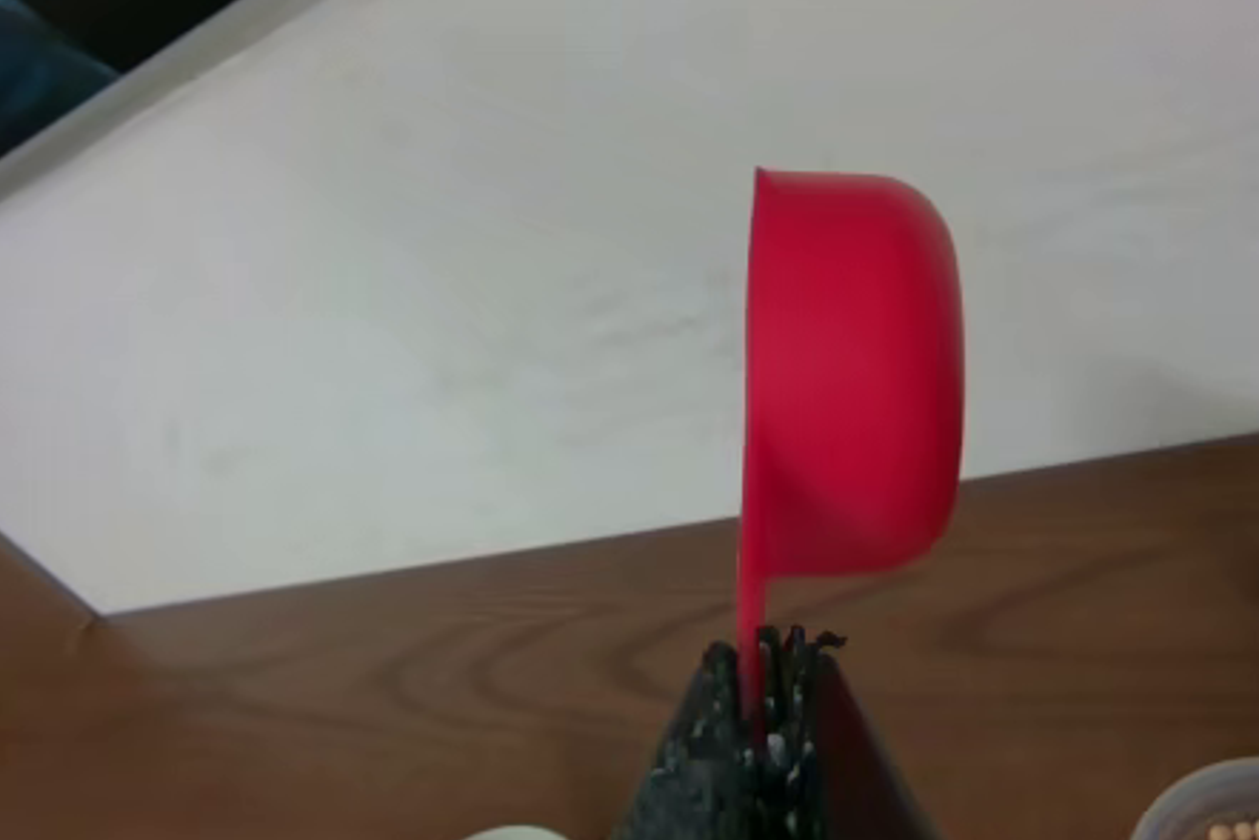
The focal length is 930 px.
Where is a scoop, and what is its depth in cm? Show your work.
Location: (852, 444)
Edges: (745, 442), (961, 449)
Size in the image = sqrt((961 - 745)^2 + (449 - 442)^2) = 216 px
True size: about 2.5 cm
Distance from the camera = focal length * true size / size in the image = 930 * 2.5 / 216 = 10.8 cm
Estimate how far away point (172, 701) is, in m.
0.74
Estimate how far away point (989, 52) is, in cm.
38.1
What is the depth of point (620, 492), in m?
0.61
